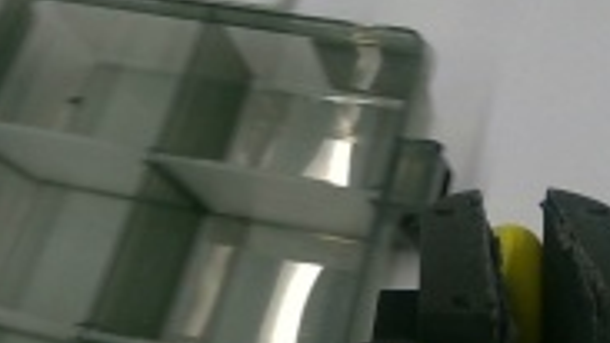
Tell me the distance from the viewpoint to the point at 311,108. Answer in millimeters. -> Somewhere near 247mm.
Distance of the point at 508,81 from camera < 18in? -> yes
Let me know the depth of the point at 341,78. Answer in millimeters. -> The point at 341,78 sits about 234mm away.
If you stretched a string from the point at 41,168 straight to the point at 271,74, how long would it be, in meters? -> 0.077m or so.
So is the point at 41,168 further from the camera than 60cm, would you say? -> no
